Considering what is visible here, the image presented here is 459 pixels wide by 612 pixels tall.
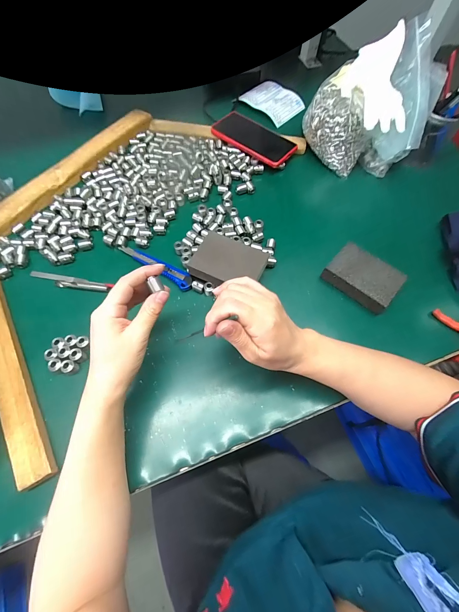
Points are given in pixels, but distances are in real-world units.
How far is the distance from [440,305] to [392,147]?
289 mm

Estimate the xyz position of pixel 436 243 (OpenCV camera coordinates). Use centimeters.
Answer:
(35.7, -10.7, 46.5)

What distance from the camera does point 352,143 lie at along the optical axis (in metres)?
0.487

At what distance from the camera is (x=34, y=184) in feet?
1.510

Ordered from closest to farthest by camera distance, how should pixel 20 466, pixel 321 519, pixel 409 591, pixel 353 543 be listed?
pixel 409 591
pixel 353 543
pixel 321 519
pixel 20 466

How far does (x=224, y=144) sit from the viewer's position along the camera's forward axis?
1.753 feet

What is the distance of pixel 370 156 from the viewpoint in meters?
0.521

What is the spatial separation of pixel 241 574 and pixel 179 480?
0.158 metres

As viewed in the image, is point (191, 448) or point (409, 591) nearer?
point (409, 591)

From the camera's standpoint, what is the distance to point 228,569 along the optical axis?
9.40 inches

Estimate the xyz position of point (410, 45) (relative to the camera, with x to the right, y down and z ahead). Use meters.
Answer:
(0.290, -0.419, 0.433)

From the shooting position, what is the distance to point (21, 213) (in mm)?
443

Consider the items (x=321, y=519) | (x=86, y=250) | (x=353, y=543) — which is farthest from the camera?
(x=86, y=250)

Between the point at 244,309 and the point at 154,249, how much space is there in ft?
0.834

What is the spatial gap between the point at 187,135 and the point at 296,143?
0.713ft

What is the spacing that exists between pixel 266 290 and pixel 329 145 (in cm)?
37.1

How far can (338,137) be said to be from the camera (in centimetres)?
47.4

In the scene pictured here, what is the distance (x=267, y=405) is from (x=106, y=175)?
481 mm

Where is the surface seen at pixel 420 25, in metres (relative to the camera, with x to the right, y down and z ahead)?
(0.297, -0.437, 0.419)

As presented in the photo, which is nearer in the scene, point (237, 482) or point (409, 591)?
point (409, 591)

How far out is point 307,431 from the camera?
0.943 m

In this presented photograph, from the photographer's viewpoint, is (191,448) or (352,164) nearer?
(191,448)

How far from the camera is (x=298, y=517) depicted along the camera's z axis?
9.87 inches
